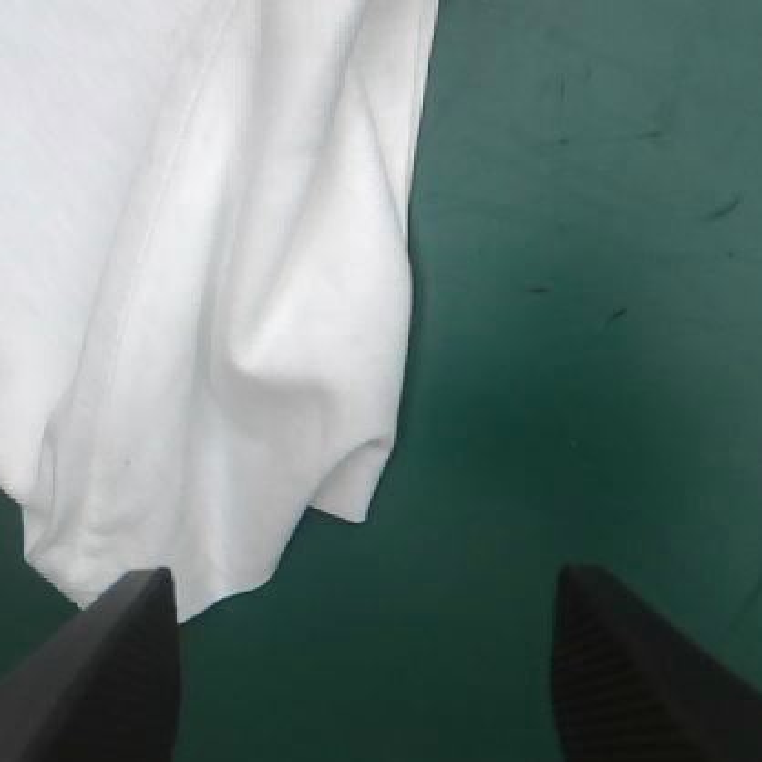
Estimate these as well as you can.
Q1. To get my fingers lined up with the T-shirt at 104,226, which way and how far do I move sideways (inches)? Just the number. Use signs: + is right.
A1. -2.6

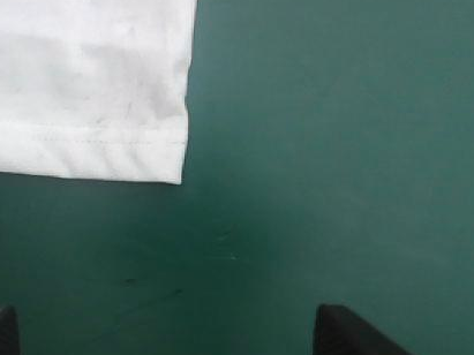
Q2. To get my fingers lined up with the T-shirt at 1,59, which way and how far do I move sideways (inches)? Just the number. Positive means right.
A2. -2.4

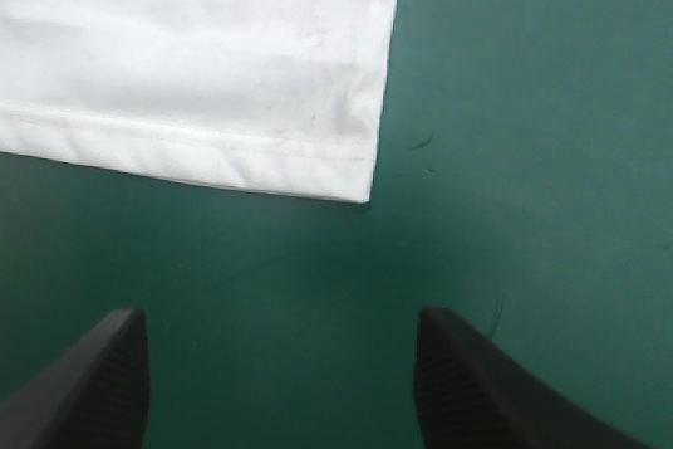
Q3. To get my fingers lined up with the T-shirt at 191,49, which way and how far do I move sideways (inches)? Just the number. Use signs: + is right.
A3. -1.3

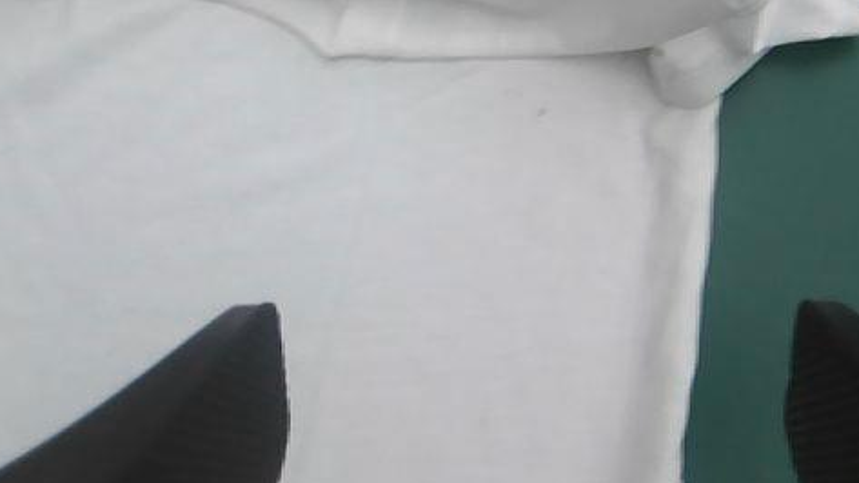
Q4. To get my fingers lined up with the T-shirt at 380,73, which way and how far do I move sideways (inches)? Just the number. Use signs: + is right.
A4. -2.3

